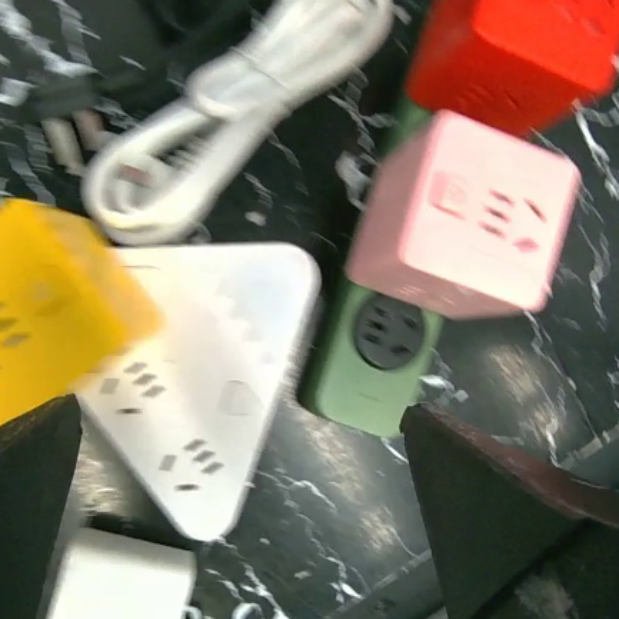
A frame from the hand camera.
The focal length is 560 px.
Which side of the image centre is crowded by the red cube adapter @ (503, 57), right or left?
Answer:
right
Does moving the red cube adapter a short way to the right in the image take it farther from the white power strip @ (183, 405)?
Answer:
yes
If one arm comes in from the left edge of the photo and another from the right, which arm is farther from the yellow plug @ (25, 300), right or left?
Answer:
right
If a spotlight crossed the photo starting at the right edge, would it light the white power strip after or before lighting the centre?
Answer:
after
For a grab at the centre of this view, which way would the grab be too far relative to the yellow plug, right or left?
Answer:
right
